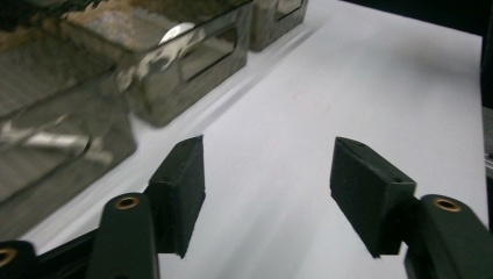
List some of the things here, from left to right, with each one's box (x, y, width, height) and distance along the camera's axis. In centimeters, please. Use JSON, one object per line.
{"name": "clear gray plastic bin", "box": [0, 29, 136, 212], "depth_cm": 16.5}
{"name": "white cylindrical object", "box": [23, 131, 68, 24], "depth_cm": 18.7}
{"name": "clear gray plastic bin", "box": [58, 0, 193, 126], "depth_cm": 19.2}
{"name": "clear gray plastic bin", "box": [250, 0, 58, 51], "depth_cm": 32.0}

